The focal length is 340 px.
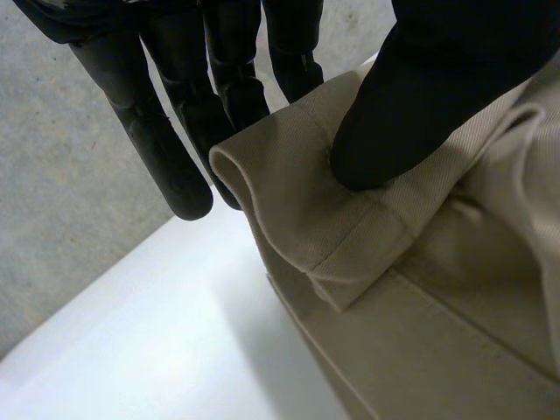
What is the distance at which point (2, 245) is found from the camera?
46.3cm

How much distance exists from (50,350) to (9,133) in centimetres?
27.9

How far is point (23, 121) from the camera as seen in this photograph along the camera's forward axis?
44.2 centimetres

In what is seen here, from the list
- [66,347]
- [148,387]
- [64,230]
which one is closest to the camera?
[148,387]

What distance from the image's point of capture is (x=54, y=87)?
1.468ft

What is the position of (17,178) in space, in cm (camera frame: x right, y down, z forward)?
(-35.1, -4.5, 45.3)

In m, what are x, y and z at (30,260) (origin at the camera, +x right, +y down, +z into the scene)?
(-0.353, 0.067, 0.480)

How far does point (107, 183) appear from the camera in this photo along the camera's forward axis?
49.7 centimetres

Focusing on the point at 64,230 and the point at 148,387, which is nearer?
the point at 148,387

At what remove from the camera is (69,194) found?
48.1cm

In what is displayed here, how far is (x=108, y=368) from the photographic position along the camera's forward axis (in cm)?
28.7

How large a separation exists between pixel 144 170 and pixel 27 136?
0.490ft

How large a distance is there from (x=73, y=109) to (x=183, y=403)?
1.390 feet

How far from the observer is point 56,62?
0.44 m

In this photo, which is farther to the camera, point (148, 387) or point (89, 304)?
point (89, 304)

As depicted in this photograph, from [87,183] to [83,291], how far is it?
0.16m

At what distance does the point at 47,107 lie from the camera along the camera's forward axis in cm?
44.9

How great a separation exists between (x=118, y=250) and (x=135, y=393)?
32.5cm

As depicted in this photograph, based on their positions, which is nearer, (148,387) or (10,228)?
(148,387)

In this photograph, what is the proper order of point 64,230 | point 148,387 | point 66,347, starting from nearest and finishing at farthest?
point 148,387, point 66,347, point 64,230

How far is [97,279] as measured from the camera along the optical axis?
0.51 metres

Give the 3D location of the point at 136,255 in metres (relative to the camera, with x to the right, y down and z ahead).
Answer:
(-0.210, 0.061, 0.497)

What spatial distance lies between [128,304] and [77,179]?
221mm
